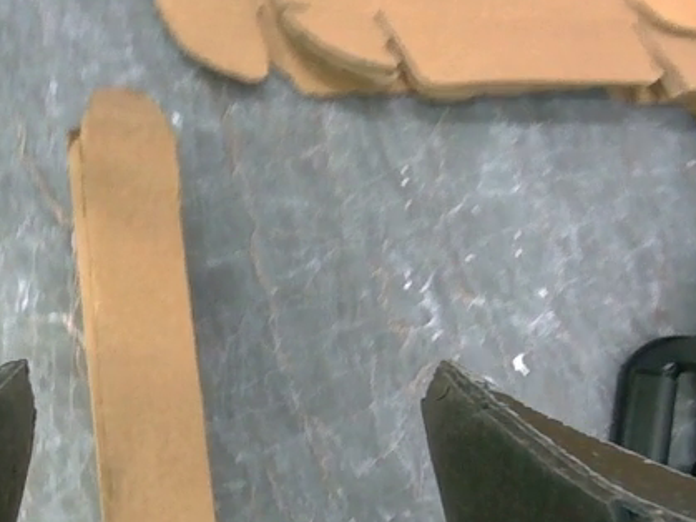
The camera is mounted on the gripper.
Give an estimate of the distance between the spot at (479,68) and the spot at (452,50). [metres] 0.018 m
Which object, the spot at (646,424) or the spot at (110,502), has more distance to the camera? the spot at (646,424)
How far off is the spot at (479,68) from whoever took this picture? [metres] 0.421 m
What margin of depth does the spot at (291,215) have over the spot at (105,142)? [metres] 0.173 m
